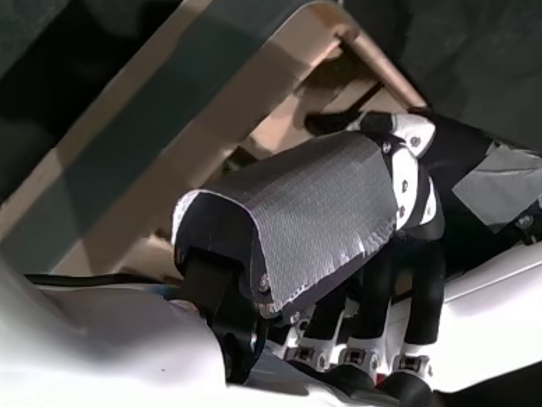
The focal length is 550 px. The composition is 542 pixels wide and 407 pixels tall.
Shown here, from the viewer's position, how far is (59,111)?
0.862ft

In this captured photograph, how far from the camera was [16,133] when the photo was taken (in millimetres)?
263

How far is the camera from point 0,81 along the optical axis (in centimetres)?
24.4

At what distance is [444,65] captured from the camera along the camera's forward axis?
0.334m

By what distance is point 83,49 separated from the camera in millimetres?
247

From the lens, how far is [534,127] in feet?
1.370

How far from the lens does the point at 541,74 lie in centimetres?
37.5

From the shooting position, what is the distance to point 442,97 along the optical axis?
1.161 ft

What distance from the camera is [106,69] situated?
0.257 metres

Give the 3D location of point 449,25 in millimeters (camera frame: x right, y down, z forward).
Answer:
(104, -104, 313)

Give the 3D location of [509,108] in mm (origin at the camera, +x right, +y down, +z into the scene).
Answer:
(176, -71, 389)

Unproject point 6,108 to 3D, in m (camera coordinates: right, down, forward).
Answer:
(-0.113, -0.041, 0.253)

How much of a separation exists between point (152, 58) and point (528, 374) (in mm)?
2557
